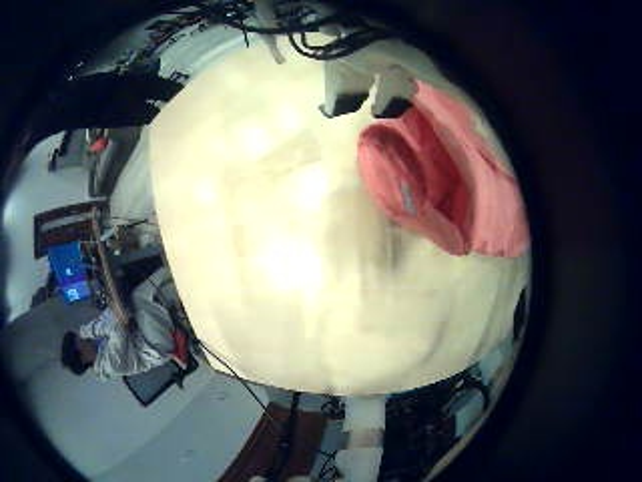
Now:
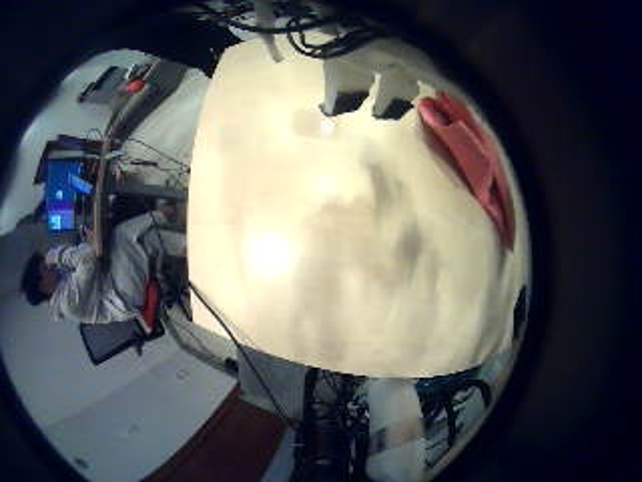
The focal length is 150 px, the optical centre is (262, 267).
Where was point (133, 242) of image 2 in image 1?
[150, 301]
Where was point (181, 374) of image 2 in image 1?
[221, 396]
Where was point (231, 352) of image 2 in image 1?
hidden
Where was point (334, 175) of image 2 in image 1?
[258, 285]
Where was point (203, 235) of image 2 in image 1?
[198, 320]
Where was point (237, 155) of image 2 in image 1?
[197, 269]
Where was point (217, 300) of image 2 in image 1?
[221, 356]
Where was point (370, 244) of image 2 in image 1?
[295, 326]
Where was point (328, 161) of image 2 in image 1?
[252, 274]
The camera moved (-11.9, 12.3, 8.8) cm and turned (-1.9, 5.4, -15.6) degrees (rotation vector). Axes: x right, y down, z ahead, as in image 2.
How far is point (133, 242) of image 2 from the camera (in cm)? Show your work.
In image 1: (150, 301)
Lens distortion: too large to triangulate
Depth by eye ≈ 66.7 cm
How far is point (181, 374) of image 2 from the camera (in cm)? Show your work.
In image 1: (221, 396)
Lens distortion: too large to triangulate
Depth by eye ≈ 120.3 cm
